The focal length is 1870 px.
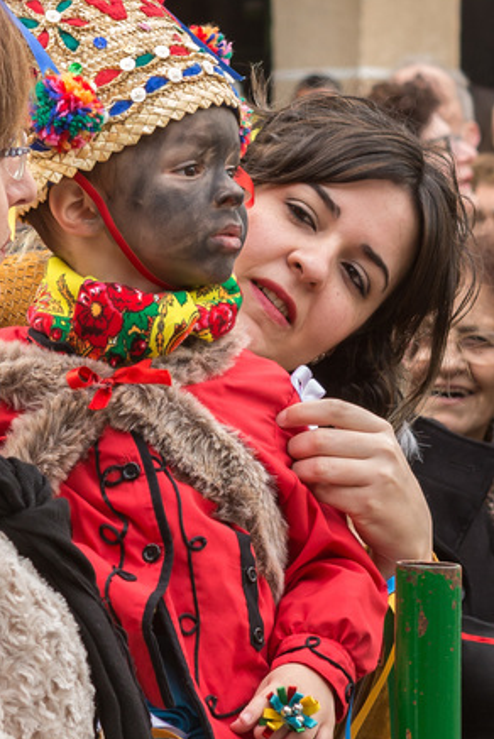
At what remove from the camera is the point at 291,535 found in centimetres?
205

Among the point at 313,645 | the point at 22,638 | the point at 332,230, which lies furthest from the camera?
the point at 332,230

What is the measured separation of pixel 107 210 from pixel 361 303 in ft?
1.60

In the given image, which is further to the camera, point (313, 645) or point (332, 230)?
point (332, 230)

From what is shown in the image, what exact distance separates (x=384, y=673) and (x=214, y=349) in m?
0.42

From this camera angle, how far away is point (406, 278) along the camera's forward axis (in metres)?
2.43

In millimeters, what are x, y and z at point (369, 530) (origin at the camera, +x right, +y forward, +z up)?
(139, 2114, -182)

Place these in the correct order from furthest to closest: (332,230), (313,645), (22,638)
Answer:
(332,230) > (313,645) > (22,638)

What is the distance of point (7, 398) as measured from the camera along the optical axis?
195cm

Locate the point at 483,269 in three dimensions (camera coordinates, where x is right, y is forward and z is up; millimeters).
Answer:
(375, 2981, 158)

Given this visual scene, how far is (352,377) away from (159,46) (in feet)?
2.18

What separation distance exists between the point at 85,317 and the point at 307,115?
25.8 inches

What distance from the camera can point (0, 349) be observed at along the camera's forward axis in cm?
200

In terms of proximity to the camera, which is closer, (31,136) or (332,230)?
(31,136)

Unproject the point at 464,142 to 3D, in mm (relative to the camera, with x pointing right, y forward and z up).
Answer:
(660, 5715, 687)

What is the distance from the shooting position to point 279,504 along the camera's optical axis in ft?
6.70

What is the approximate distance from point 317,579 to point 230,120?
1.64ft

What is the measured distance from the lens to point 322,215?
2.36 m

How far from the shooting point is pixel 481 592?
8.97 feet

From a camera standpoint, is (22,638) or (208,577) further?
(208,577)

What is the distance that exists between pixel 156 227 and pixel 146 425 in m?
0.21

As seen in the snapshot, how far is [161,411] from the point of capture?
195cm

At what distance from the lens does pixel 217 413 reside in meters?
2.03
